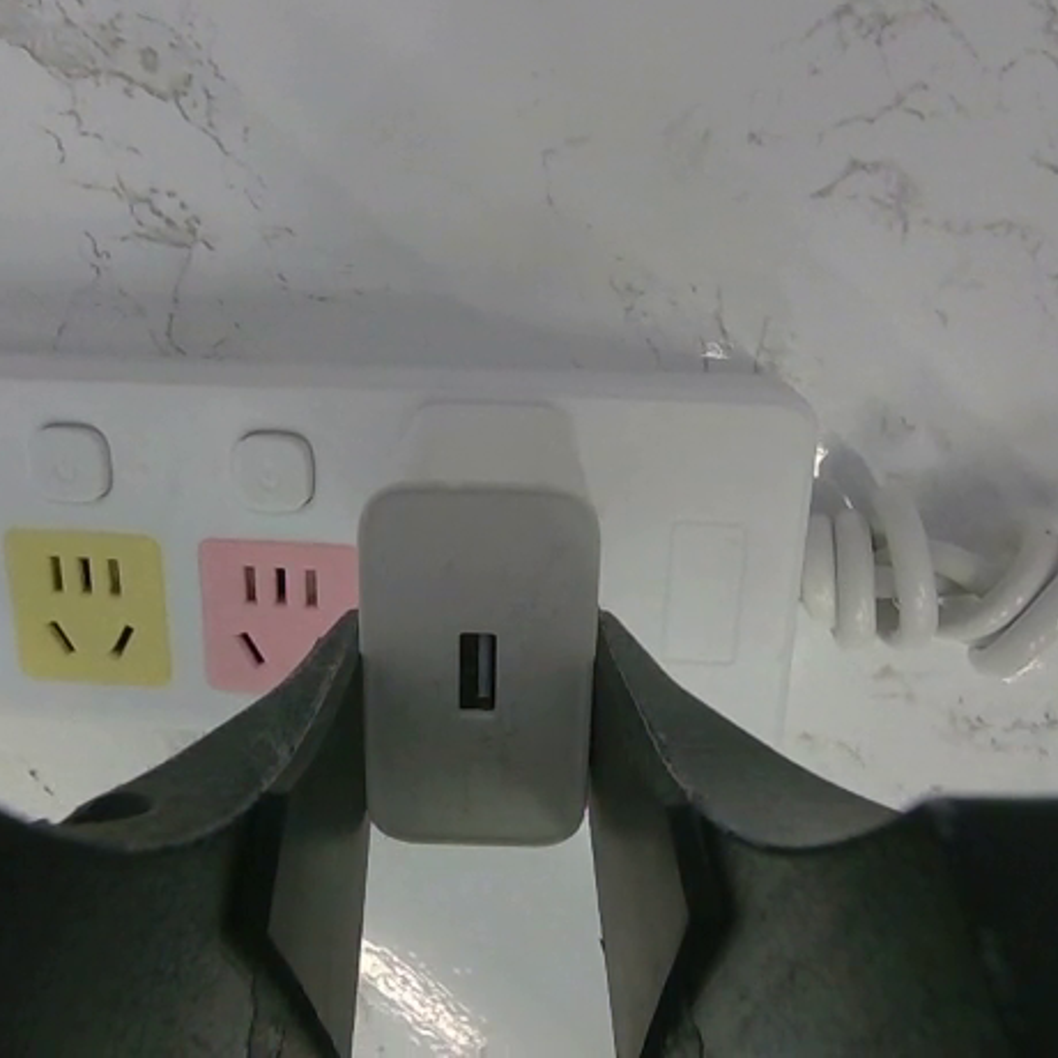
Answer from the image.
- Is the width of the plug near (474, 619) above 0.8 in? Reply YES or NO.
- YES
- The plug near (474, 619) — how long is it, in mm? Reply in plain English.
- In the real world, the longest dimension of the plug near (474, 619) is about 70 mm.
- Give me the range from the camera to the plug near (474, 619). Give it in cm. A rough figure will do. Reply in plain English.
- The range from the camera to the plug near (474, 619) is 12 cm.
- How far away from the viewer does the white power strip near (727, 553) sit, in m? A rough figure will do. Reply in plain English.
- The distance from the camera to the white power strip near (727, 553) is 0.18 m.
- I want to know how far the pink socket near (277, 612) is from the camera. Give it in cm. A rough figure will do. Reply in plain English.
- The pink socket near (277, 612) is at a depth of 19 cm.
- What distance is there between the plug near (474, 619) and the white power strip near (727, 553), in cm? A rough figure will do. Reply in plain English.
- Measured in 3D, the distance from the plug near (474, 619) to the white power strip near (727, 553) is 8 cm.
